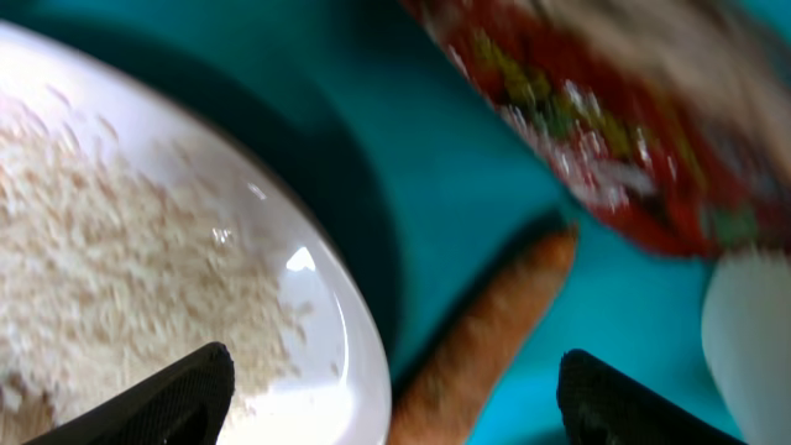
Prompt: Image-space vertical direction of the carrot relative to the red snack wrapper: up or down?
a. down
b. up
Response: a

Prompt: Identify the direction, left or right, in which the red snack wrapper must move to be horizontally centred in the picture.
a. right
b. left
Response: b

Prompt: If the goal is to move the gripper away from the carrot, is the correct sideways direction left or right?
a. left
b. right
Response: a

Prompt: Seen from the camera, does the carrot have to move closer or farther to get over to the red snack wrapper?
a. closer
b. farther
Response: a

